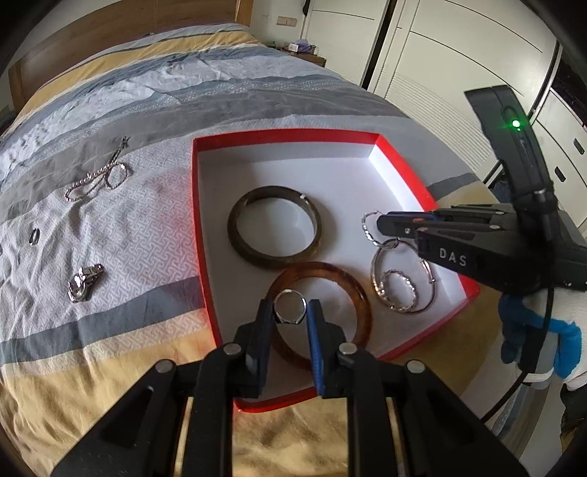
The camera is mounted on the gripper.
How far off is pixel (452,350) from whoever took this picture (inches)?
Approximately 5.6 inches.
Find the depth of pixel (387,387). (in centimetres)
It's about 6.2 centimetres away.
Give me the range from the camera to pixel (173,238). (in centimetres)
I'd say 15.7 centimetres.
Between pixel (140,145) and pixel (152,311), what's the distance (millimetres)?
Best guess: 214 millimetres.
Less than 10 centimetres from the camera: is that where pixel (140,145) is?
no
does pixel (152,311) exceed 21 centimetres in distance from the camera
no
